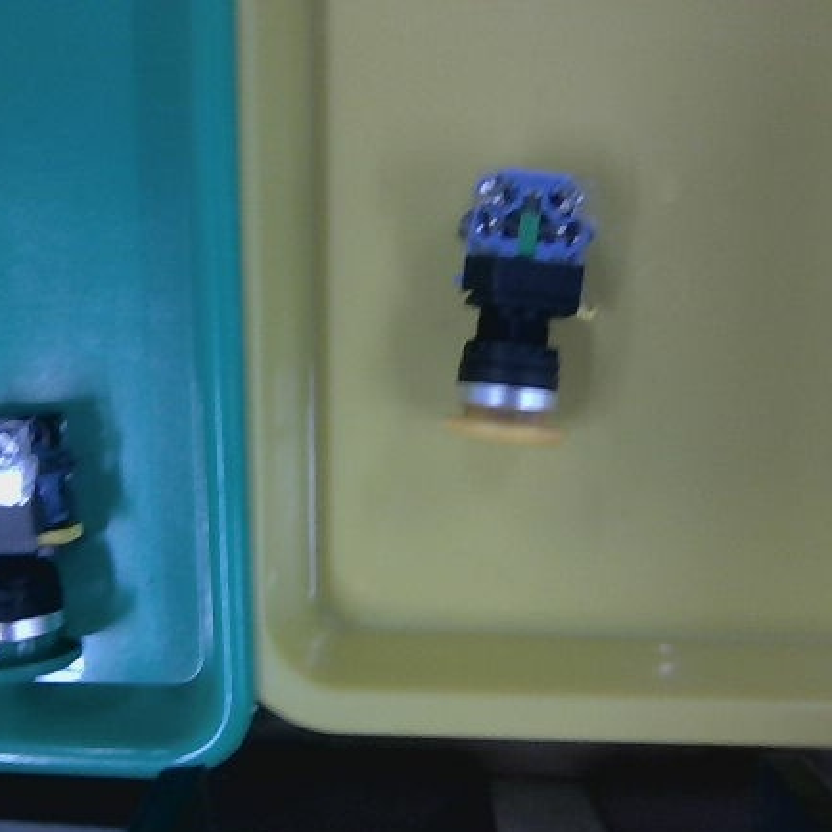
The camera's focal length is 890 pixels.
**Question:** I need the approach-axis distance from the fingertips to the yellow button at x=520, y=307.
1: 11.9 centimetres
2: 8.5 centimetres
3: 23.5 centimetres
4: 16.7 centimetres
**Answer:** 2

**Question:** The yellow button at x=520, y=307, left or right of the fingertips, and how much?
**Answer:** 1.7 centimetres to the right

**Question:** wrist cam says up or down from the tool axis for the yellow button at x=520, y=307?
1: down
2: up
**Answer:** 2

